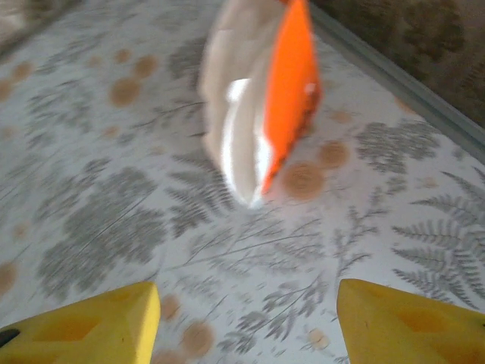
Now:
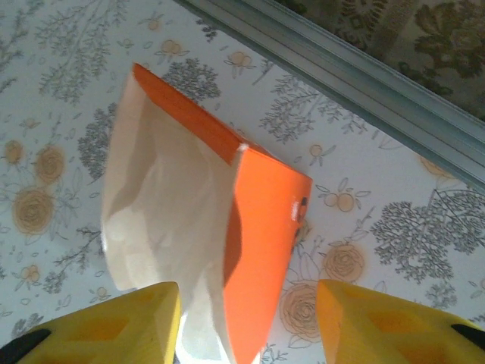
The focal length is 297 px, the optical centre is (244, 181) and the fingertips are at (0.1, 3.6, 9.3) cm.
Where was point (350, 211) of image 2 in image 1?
[344, 123]
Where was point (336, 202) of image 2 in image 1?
[336, 117]
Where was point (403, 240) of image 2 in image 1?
[377, 146]
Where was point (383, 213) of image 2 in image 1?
[366, 127]
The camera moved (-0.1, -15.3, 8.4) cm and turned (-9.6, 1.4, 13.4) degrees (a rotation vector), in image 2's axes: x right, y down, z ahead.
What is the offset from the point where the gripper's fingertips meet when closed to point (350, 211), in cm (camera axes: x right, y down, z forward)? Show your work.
In image 1: (344, 123)
Lens distortion: small
With the camera's turn undone = (344, 123) rotated by (9.6, -1.4, -13.4) degrees = (318, 48)
Parallax in y = 48 - 211 = -163 px
Pixels from centre = 48 - 181 = -133 px
Depth = (focal length × move down - pixels from centre × move ahead) / parallax = (297 × (-15.3) - (-133) × 8.4) / (-163) = (-4544.1 - (-1117.2)) / (-163) = -3426.9 / (-163) = 21.0 cm
Right of the camera = (x - centre x) × depth / focal length = (350 - 244) × 21.0 / 297 = 7.5 cm
Down from the camera = (y - centre y) × depth / focal length = (211 - 181) × 21.0 / 297 = 2.1 cm
Offset = (right, down, depth) - fingertips = (7.5, 2.1, 21.0) - (0.1, 3.6, 9.3) = (7.4, -1.5, 11.7) cm
Is that point where the fingertips would close? no
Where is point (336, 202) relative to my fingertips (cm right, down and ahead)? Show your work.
In image 1: (336, 117)
Lens distortion: small
With the camera's turn undone = (336, 117) rotated by (9.6, -1.4, -13.4) degrees = (309, 43)
Parallax in y = 43 - 202 = -159 px
Pixels from centre = 43 - 181 = -138 px
Depth = (focal length × move down - pixels from centre × move ahead) / parallax = (297 × (-15.3) - (-138) × 8.4) / (-159) = (-4544.1 - (-1159.2)) / (-159) = -3384.9 / (-159) = 21.3 cm
Right of the camera = (x - centre x) × depth / focal length = (336 - 244) × 21.3 / 297 = 6.6 cm
Down from the camera = (y - centre y) × depth / focal length = (202 - 181) × 21.3 / 297 = 1.5 cm
Offset = (right, down, depth) - fingertips = (6.6, 1.5, 21.3) - (0.1, 3.6, 9.3) = (6.5, -2.1, 12.0) cm
Is that point where the fingertips would close? no
